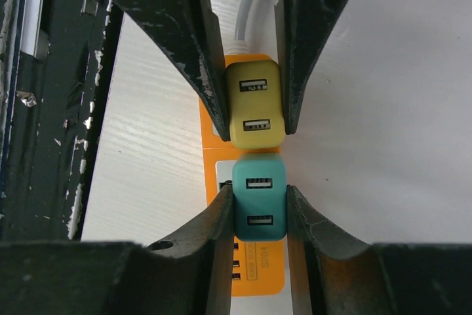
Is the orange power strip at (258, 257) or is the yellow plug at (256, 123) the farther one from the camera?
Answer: orange power strip
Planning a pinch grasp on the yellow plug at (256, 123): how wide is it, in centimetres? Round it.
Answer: 2
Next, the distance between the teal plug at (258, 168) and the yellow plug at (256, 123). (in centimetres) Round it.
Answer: 2
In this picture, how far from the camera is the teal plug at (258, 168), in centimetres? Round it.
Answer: 13
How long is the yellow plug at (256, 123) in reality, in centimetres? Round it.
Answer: 4
